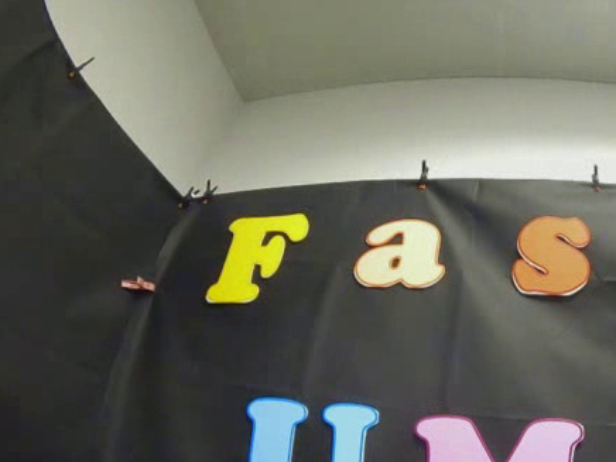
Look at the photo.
1. Which is farther away in this picture, point <560, 58> or point <331, 276>?
Point <560, 58>
2. Q: distance between point <554, 21> and point <143, 349>?
2.51 m
3. Camera-to-point <143, 349> range?
1.36 m
4. Which one is less deep in the scene, point <554, 21> or point <190, 177>?
Point <554, 21>
5. How far does point <342, 75> lie from the point of view of this shot?
2.86 m
6. Could you check if point <475, 315> is closer to the camera than 2 m?
Yes
7. Estimate, in the real 3D scene, the distance from point <190, 177> to point <342, 75>.
1.13 m
